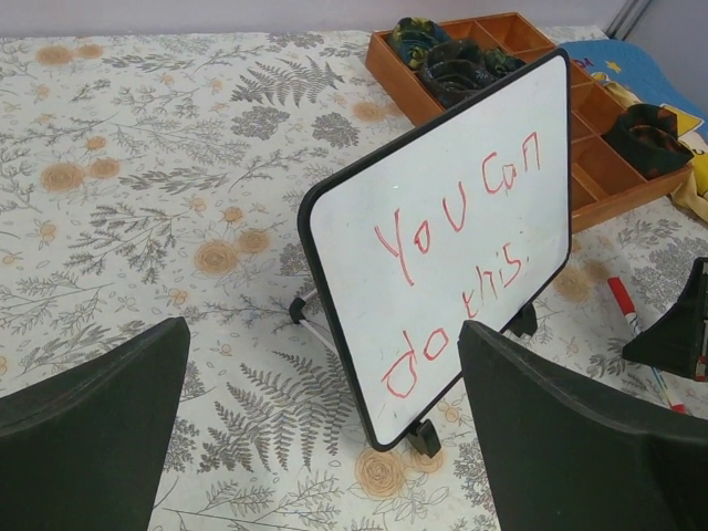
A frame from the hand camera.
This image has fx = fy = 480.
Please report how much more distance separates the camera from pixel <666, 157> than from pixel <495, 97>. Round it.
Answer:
22 cm
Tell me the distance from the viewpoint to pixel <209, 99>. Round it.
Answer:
56 cm
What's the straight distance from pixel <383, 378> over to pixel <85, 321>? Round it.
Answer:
25 cm
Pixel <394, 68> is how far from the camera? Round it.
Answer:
60 cm
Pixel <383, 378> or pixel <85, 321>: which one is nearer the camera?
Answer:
pixel <383, 378>
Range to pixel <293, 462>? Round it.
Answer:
36 cm
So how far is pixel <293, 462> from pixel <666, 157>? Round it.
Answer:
53 cm
